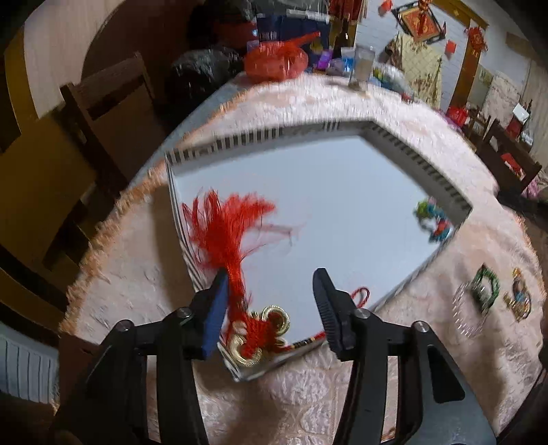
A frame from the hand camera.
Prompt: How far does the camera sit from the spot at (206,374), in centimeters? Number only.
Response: 11.3

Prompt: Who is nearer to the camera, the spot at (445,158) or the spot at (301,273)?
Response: spot at (301,273)

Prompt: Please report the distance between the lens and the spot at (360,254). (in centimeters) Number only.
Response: 17.8

